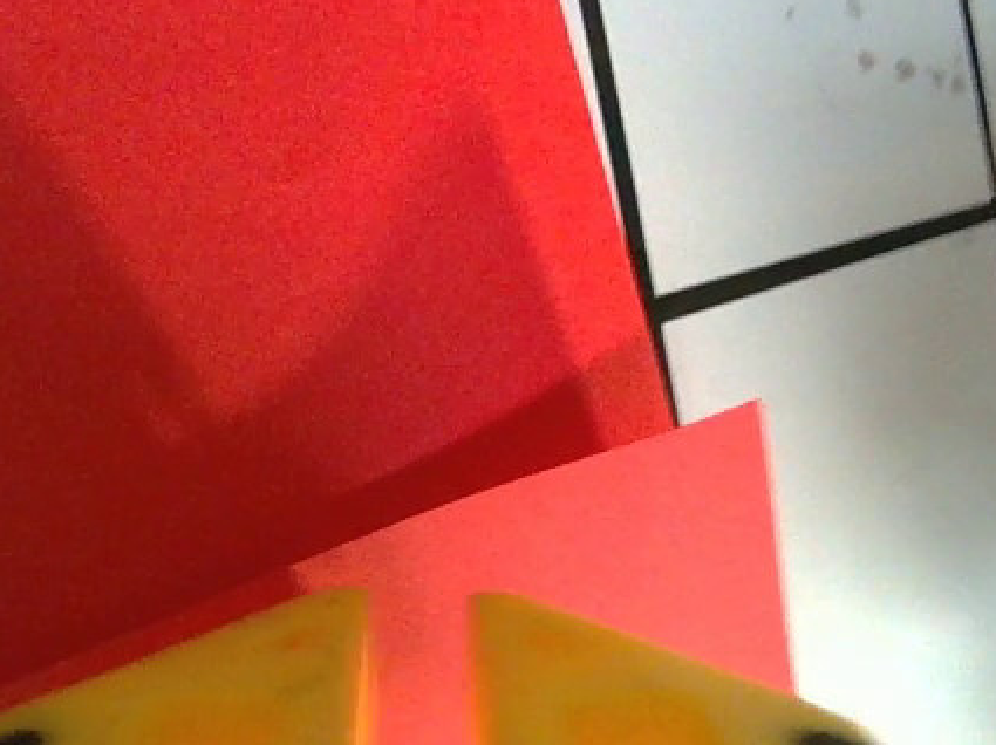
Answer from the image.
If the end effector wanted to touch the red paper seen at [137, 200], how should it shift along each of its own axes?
0.028 meters left, 0.040 meters up, 0.020 meters forward.
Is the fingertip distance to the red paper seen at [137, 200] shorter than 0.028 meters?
No.
